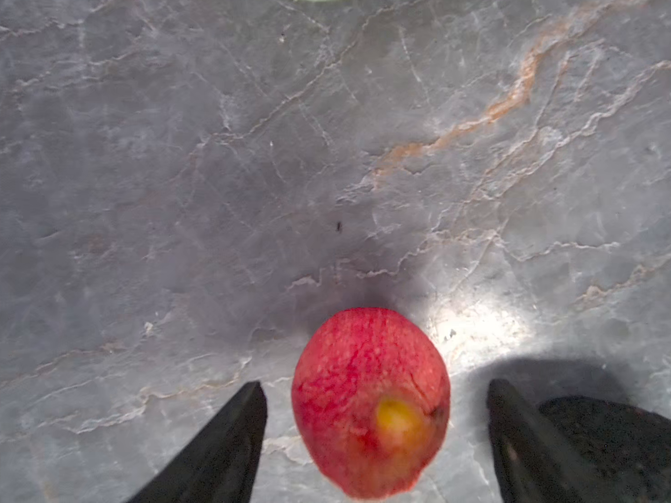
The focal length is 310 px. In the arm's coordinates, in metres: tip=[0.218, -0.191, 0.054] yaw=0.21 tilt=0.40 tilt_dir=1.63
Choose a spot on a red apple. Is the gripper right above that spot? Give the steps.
Red apple: pixel (372, 410)
Going straight down, the gripper lands at: (364, 401)
Error right in the image ~ 0.003 m
Error up in the image ~ -0.003 m
Image right, in the arm's axes = (cos(yaw), sin(yaw)) = (cos(0.21), sin(0.21)) = (0.978, 0.208)
Image up, in the arm's axes = (-sin(yaw), cos(yaw)) = (-0.208, 0.978)
Move = error right * image right + error up * image up = 0.003 * (0.978, 0.208) + (-0.003) * (-0.208, 0.978) = (0.004, -0.002) m
Goal = tip + move = (0.218, -0.191) + (0.004, -0.002) = (0.222, -0.193) m
Length of the move = sqrt(0.004**2 + (-0.002)**2) = 0.004 m
Lined up (within 0.02 m)? 0.004 < 0.02, so yes
